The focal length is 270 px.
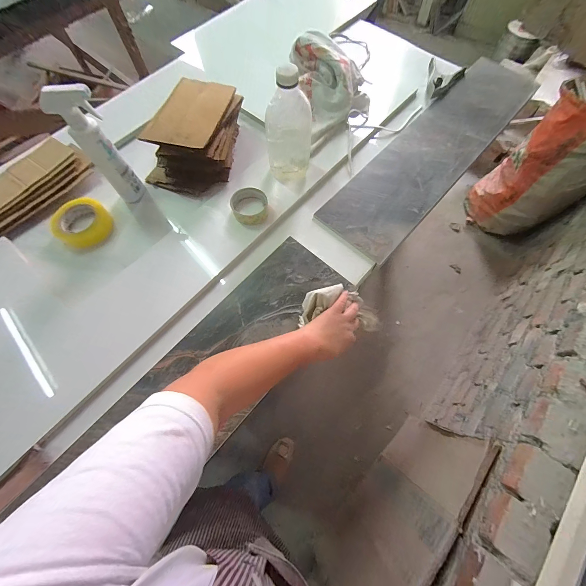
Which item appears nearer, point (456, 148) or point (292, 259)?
point (292, 259)

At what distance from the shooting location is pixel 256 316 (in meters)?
0.55

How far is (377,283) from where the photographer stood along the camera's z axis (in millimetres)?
1437

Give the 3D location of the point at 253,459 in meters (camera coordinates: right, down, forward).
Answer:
(-0.170, 0.712, 1.153)

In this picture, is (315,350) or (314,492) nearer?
(315,350)

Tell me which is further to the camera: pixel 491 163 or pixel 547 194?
pixel 491 163

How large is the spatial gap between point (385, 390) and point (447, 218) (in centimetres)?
102.8

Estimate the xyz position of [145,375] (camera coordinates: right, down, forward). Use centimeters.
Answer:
(-27.5, 15.5, 50.3)

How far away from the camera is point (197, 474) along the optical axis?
0.859 feet

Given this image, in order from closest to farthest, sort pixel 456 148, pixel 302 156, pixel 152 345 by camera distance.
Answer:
pixel 152 345, pixel 302 156, pixel 456 148

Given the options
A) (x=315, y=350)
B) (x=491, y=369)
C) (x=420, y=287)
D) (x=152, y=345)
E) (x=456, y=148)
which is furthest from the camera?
(x=420, y=287)

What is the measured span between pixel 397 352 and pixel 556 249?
76.2 cm

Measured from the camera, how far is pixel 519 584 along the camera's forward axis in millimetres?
532

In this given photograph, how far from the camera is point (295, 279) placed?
57.6 centimetres

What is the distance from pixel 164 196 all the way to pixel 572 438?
1136 mm

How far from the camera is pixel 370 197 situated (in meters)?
0.64

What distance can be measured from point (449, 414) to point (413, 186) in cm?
85.5

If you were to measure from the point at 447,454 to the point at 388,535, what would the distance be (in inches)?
11.77

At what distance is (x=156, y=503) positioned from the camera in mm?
209

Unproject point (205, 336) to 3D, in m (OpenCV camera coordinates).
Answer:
(-0.173, 0.085, 0.532)

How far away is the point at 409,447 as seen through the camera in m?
1.03

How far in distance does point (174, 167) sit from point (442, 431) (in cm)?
113.3

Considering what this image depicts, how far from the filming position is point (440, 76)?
2.537 ft
